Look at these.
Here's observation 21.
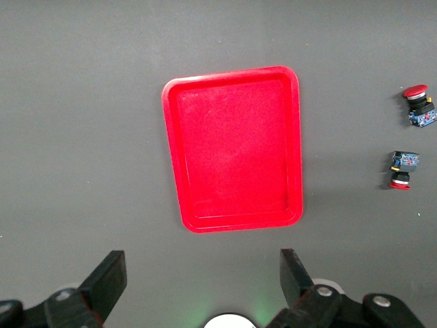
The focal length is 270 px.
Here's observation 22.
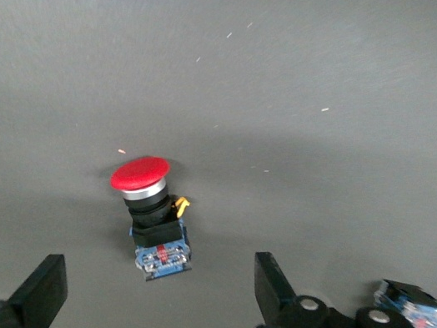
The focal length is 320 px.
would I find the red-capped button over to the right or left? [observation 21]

right

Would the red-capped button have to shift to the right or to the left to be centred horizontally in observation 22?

right

